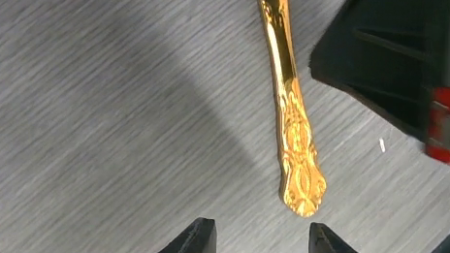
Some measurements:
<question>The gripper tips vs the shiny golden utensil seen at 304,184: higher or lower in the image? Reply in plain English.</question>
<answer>In the image, the gripper tips appear lower than the shiny golden utensil seen at 304,184.</answer>
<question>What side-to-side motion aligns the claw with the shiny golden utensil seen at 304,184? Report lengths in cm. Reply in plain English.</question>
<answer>Measured sideways from the fingers, the position of the shiny golden utensil seen at 304,184 is 2.2 centimetres to the right.</answer>
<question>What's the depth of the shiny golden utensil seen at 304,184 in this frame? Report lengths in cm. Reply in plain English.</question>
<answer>The camera sees the shiny golden utensil seen at 304,184 at a depth of 20.5 centimetres.</answer>
